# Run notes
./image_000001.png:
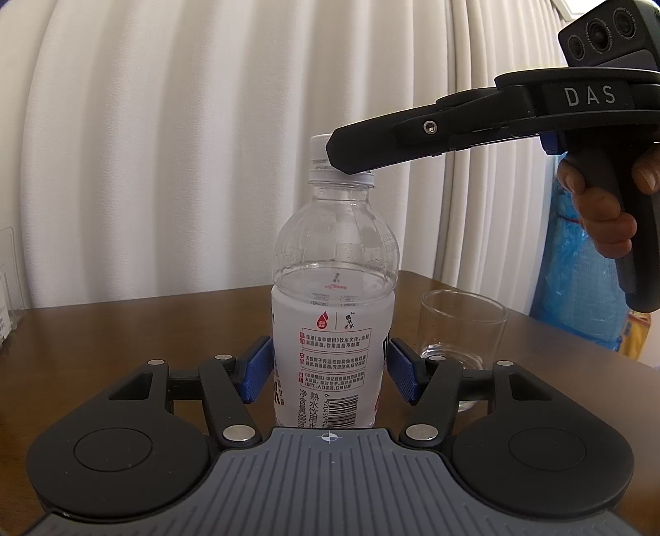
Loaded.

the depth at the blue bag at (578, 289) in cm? 97.8 centimetres
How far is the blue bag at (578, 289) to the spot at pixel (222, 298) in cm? 129.4 centimetres
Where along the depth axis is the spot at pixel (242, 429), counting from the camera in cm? 6.2 centimetres
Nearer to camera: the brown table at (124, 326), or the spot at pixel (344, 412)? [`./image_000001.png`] the spot at pixel (344, 412)
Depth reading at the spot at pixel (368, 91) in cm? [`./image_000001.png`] 54.4 centimetres
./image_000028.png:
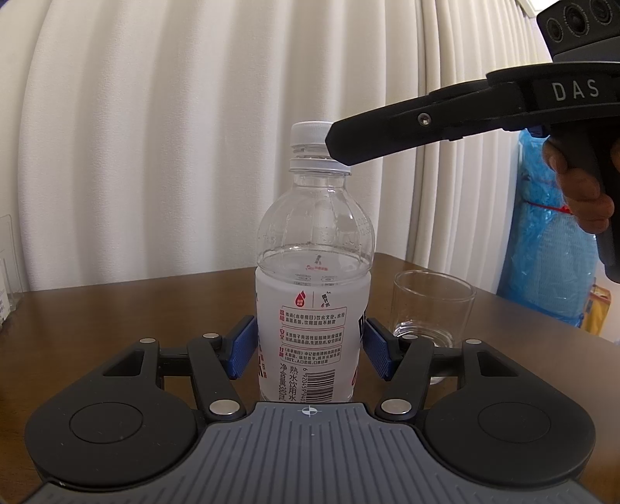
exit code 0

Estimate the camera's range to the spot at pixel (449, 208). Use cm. 70.3 centimetres
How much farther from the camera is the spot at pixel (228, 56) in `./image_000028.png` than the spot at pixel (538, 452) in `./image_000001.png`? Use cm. 36.6 centimetres
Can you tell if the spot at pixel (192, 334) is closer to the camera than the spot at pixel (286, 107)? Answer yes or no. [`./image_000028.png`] yes
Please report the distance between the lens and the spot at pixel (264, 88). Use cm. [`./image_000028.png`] 46.9 centimetres
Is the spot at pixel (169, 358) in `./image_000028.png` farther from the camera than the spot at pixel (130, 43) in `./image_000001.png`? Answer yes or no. no
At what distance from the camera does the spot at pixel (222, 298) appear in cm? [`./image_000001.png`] 43.8 centimetres
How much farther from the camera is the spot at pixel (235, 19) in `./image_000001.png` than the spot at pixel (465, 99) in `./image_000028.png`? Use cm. 30.3 centimetres
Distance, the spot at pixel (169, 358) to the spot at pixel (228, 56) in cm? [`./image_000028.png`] 52.2 centimetres
